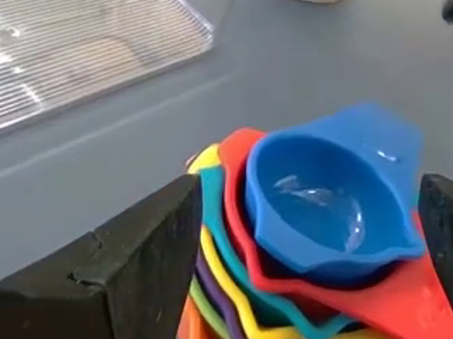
> If the camera rolled a half turn around its lens axis, which side of the image would the blue measuring cup be on, left or right?
left
> If the image is split into two equal columns numbered 0 and 1 from the left, which holds the blue measuring cup, column 1 or column 0?
column 1
